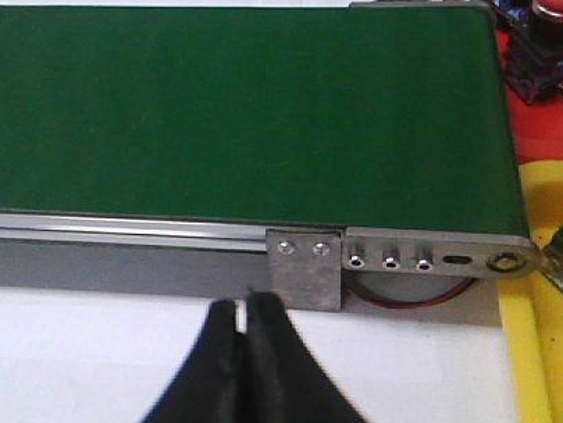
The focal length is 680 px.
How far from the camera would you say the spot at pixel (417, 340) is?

346 mm

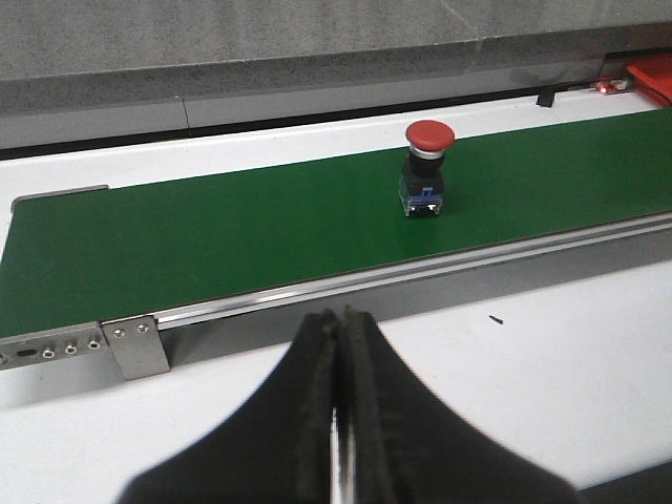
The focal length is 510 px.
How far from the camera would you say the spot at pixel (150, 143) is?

629 mm

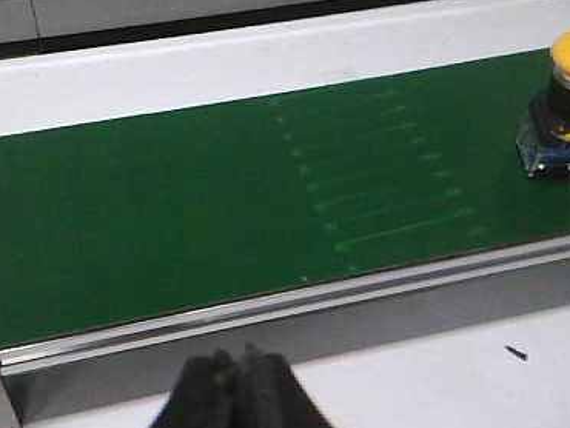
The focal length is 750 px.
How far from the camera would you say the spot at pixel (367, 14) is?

659 mm

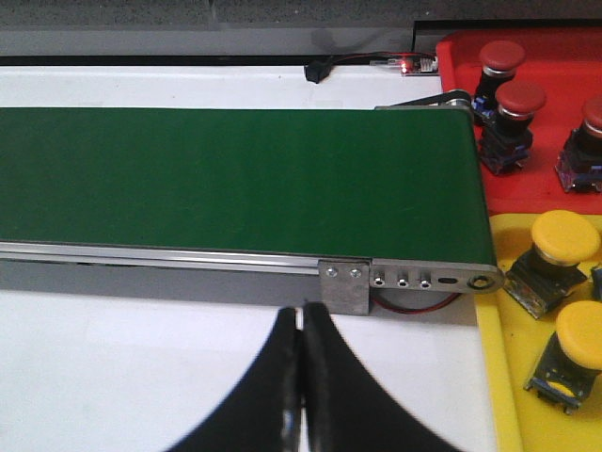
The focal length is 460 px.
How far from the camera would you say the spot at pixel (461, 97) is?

384 mm

